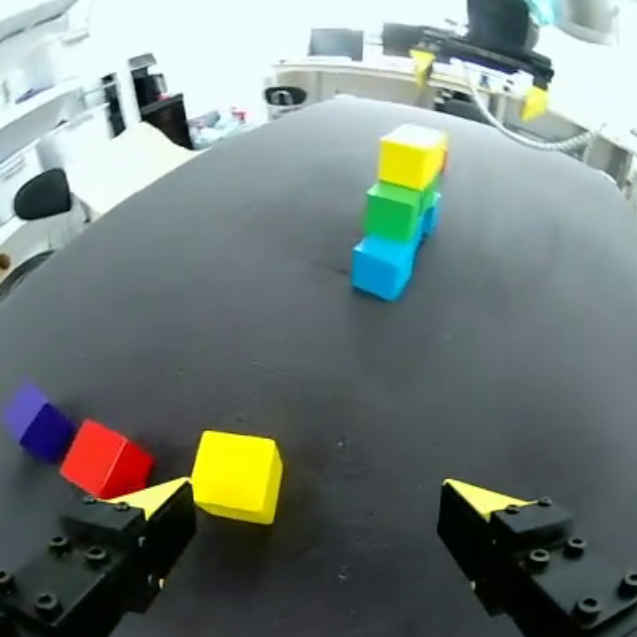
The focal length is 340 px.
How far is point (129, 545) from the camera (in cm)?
6.0
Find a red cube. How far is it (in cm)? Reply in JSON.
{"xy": [104, 462], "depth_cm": 12.4}
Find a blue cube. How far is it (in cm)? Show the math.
Location: (384, 263)
Opposite edges: (375, 296), (387, 240)
Span in the image = sqrt((387 - 375)^2 + (296 - 240)^2) = 57 px
Physical span: about 3.6 cm
Depth = focal length * physical span / span in the image = 340 * 3.6 / 57 = 21.5 cm
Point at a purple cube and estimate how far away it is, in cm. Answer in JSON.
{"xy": [36, 424], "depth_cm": 13.6}
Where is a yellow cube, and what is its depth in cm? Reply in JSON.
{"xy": [237, 470], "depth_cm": 12.4}
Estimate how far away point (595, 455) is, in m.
0.144
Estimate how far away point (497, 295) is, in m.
0.220
